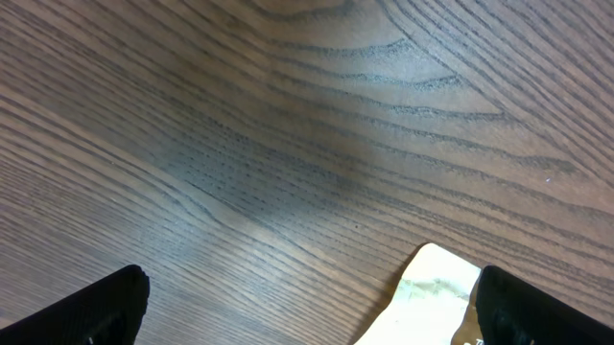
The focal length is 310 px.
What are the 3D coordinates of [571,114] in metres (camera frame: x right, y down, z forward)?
(0.137, -0.031, 0.161)

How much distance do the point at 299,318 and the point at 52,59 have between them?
0.207 metres

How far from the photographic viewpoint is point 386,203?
18.1cm

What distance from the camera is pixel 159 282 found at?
202mm

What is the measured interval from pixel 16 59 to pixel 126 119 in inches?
2.20

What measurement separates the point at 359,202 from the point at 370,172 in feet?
0.065

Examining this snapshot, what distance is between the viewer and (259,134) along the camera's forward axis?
16.6cm

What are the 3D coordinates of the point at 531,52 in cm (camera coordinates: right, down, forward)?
(10.8, -5.9, 15.0)

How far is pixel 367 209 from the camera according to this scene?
18.3cm

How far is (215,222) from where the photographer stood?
18.6 cm

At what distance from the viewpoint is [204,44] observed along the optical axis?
0.490ft

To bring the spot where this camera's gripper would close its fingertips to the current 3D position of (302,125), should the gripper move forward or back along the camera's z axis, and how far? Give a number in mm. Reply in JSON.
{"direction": "forward", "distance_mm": 69}

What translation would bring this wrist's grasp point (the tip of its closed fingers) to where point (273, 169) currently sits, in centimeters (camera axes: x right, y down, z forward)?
(-1.8, -3.6, 7.8)

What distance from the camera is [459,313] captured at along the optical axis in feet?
0.699

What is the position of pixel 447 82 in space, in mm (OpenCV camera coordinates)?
(70, -45, 156)

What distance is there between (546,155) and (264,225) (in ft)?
0.537

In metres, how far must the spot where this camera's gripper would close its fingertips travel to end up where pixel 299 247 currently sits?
0.098

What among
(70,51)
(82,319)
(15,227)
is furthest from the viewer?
(15,227)

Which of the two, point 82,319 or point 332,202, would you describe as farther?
point 332,202

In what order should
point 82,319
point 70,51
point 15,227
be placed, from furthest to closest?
point 15,227 > point 70,51 > point 82,319

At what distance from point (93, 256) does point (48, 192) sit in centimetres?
4.7

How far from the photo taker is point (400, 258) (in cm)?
19.5

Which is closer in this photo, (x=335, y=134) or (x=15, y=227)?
(x=335, y=134)

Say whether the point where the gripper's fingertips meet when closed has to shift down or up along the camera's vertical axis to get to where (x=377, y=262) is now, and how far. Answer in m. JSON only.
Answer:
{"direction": "down", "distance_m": 0.023}

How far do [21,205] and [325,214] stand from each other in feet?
0.587

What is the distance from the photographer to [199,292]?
0.206 metres

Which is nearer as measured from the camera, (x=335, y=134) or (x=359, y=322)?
(x=335, y=134)
